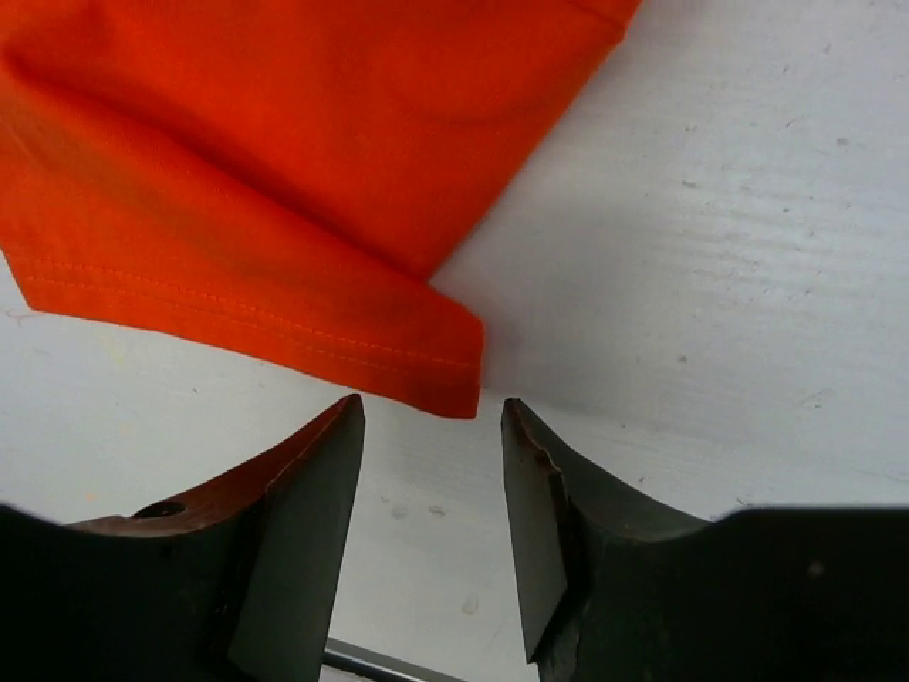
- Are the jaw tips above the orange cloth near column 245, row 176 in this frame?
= no
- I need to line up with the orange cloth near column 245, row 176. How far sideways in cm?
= 4.9 left
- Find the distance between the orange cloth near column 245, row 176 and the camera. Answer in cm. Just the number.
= 14.4
